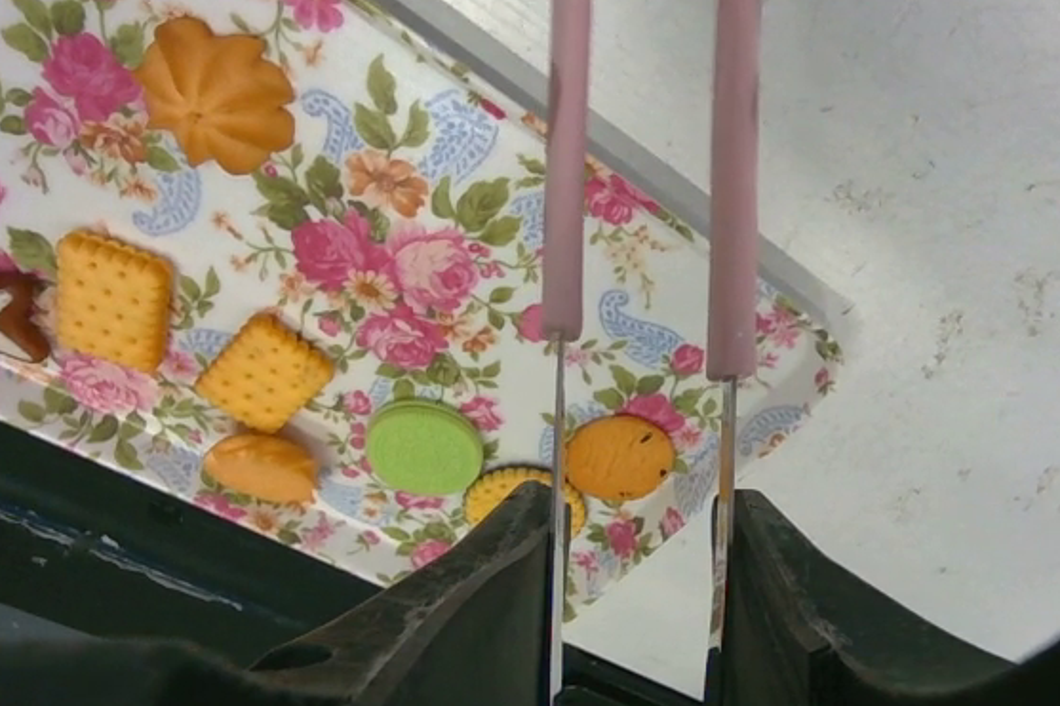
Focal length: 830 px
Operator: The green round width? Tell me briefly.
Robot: It's about 4.4 cm across.
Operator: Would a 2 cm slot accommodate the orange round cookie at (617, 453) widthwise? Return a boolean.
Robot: false
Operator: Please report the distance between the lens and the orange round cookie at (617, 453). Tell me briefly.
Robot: 31.4 cm.
